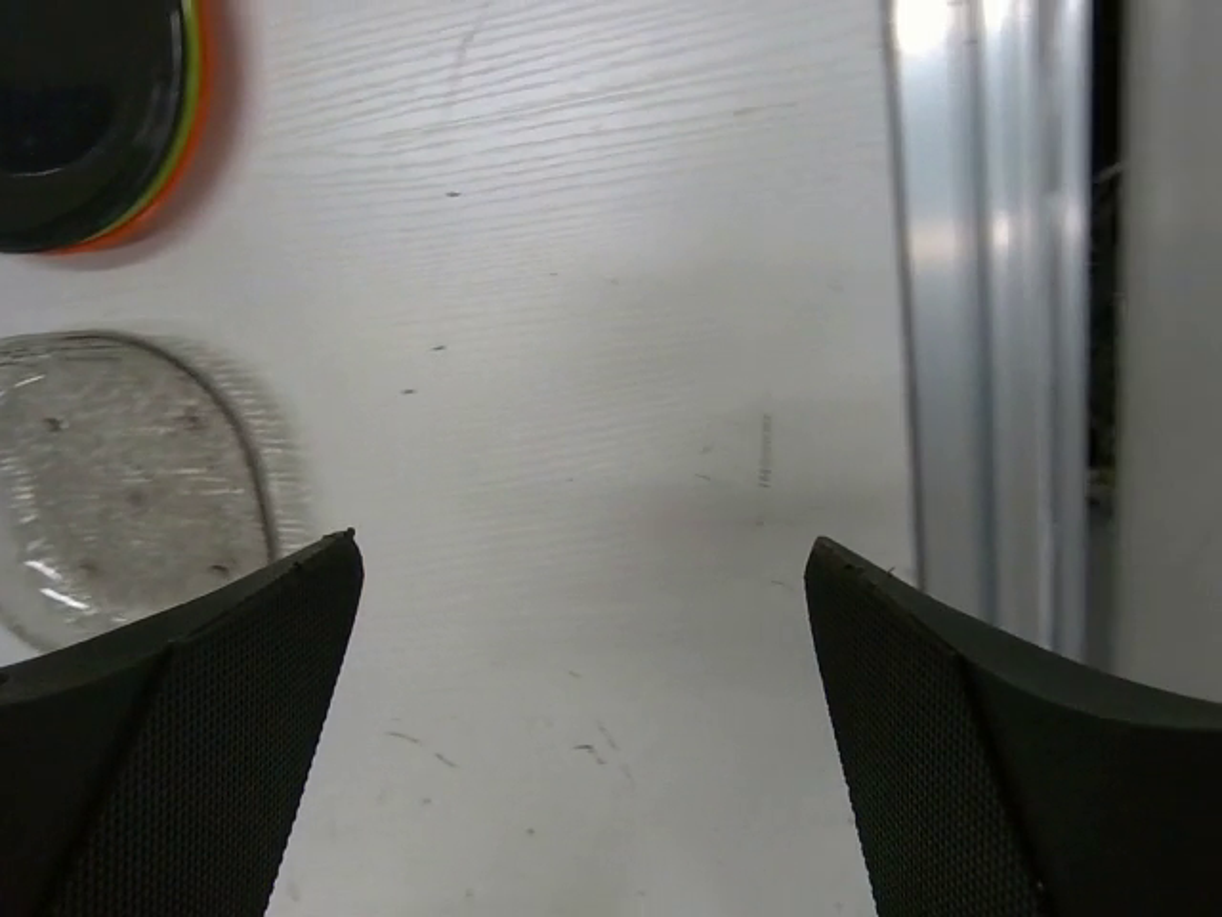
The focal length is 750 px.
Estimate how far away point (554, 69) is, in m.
0.260
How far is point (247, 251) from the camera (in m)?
0.287
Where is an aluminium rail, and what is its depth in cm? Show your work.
Location: (984, 287)
Edge pixels: (906, 331), (1089, 327)
Size in pixels = √((1089 − 906)² + (331 − 327)²) = 183 px
Physical size ≈ 7.0 cm
Depth = focal length × physical size / size in pixels = 750 × 7.0 / 183 = 28.7 cm
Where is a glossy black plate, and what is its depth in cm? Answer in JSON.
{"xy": [77, 98], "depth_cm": 25.9}
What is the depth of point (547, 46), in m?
0.258
